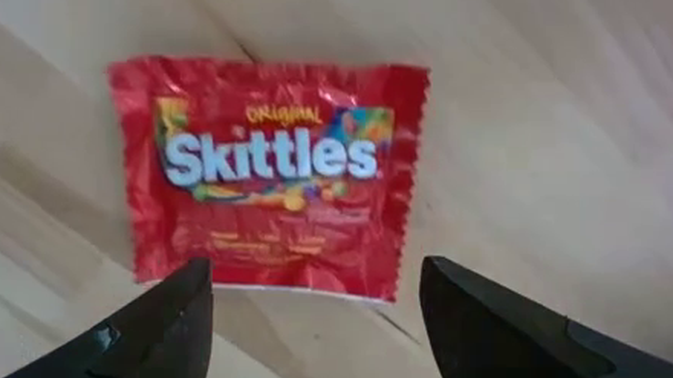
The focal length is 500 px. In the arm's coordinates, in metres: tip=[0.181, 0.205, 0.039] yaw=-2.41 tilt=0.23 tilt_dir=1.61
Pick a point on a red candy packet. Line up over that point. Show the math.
Red candy packet: at (271, 172)
Going straight down, the gripper lands at: (340, 205)
Error right in the picture ≈ -0.018 m
Error up in the picture ≈ 0.010 m
Picture right, in the arm's axes = (cos(yaw), sin(yaw)) = (cos(-2.41), sin(-2.41)) = (-0.744, -0.668)
Picture up, in the arm's axes = (-sin(yaw), cos(yaw)) = (0.668, -0.744)
Move = error right × picture right + error up × picture up = -0.018 × (-0.744, -0.668) + 0.010 × (0.668, -0.744) = (0.020, 0.005) m
Goal = tip + move = (0.181, 0.205) + (0.020, 0.005) = (0.201, 0.210) m
Length of the move = √(0.020² + 0.005²) = 0.021 m
Lined up before the move (within 0.02 m)? 0.021 ≥ 0.02, so no
